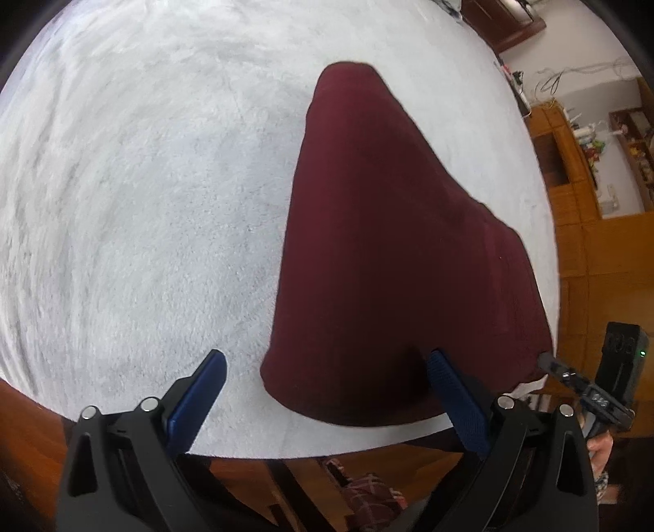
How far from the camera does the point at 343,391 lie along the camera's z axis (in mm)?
107

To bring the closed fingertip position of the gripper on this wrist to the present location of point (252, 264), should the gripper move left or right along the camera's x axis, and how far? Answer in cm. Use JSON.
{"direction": "left", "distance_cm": 4.6}

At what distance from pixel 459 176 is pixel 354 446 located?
0.35 metres

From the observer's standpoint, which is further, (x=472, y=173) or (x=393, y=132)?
(x=472, y=173)

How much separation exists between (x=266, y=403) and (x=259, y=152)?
0.17 metres

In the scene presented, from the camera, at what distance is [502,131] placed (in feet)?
1.51

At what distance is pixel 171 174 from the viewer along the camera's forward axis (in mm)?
128

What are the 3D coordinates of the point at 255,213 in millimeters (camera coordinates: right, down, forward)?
(-46, -42, 157)

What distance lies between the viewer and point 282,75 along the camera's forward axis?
0.580ft

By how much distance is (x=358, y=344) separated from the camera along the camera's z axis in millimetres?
110

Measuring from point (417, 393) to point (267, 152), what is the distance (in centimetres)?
18.5

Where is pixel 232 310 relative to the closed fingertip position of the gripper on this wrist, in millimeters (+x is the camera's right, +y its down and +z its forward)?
(-57, -15, 16)

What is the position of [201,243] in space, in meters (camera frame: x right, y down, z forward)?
(-0.075, -0.021, 0.139)

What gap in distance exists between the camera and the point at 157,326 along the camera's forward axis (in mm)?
123

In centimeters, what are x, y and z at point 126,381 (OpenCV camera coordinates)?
(-12.3, 6.4, 11.0)

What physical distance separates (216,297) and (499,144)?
0.64 metres

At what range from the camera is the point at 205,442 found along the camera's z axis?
0.432ft

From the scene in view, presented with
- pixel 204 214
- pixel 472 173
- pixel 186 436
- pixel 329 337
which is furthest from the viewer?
pixel 472 173

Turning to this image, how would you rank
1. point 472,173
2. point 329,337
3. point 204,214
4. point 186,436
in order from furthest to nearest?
1. point 472,173
2. point 204,214
3. point 329,337
4. point 186,436

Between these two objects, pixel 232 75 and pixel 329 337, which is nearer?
pixel 329 337

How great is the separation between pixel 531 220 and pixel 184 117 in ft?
2.25

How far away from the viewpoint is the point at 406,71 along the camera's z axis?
28.5 centimetres

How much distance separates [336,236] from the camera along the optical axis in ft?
0.38

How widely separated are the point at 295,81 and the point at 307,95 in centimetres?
2.0

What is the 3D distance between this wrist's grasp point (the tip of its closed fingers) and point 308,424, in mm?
86

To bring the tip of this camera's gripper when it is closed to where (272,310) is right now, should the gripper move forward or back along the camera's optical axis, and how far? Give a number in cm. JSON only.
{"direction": "forward", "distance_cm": 2.9}

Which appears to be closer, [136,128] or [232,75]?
[136,128]
